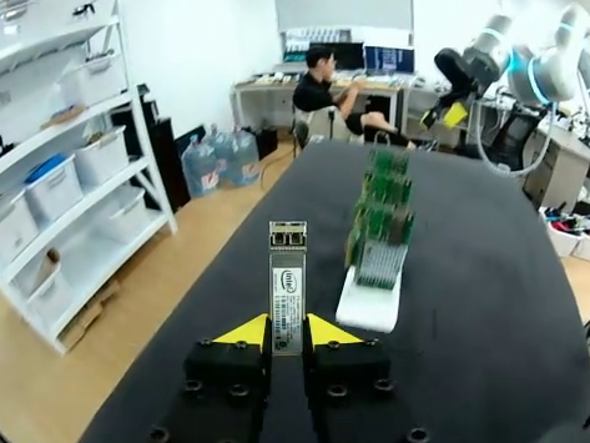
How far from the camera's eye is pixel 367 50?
2419 millimetres

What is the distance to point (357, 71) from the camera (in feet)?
8.60

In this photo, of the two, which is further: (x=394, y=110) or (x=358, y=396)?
(x=394, y=110)

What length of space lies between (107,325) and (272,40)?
11.530 feet

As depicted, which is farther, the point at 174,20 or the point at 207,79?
the point at 207,79

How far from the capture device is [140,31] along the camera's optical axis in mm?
1399

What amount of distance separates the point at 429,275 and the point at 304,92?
1666mm

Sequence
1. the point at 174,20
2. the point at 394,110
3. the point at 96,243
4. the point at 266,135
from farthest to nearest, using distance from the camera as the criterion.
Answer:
the point at 266,135, the point at 394,110, the point at 174,20, the point at 96,243

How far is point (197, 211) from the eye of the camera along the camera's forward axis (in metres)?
1.91

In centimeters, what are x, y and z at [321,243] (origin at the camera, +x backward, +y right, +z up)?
(-44.4, 4.5, -3.8)

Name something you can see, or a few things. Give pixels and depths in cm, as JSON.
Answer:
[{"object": "slim silver optical module", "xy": [287, 280], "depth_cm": 11.8}]

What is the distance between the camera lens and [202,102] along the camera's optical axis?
2.31 m

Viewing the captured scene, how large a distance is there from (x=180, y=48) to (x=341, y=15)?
190.5cm

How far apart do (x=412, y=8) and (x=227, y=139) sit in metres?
2.54

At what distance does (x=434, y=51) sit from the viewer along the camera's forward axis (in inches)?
86.17

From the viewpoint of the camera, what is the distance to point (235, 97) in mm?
2692

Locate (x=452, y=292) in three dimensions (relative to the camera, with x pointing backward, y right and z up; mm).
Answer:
(-334, 237, -107)

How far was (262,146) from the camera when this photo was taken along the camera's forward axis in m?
2.62
